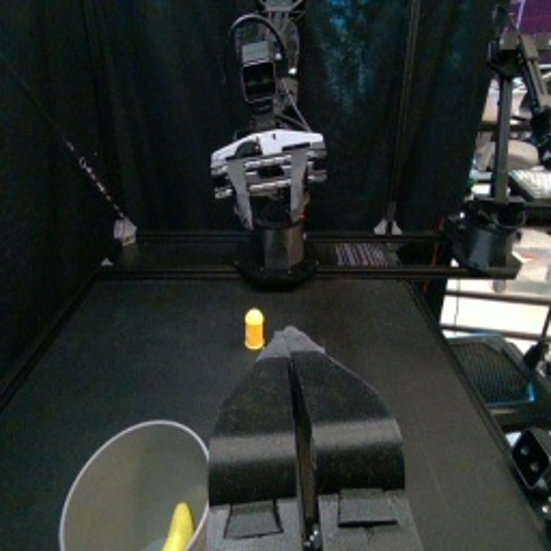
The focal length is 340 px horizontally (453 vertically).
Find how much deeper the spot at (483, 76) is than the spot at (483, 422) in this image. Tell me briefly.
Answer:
Just about 0.368 m.
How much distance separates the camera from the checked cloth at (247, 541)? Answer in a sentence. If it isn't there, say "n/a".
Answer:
n/a
